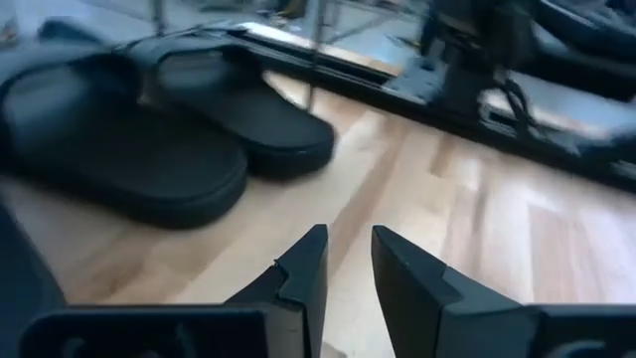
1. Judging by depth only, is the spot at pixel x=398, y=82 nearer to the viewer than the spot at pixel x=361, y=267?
No.
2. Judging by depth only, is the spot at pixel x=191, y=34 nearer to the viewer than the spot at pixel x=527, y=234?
No.
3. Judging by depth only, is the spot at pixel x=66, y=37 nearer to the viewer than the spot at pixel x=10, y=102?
No.
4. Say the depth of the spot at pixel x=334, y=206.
23.3 cm.
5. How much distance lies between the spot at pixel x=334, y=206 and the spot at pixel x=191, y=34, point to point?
37.7 cm.
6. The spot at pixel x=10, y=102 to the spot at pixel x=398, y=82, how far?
36.4 cm.
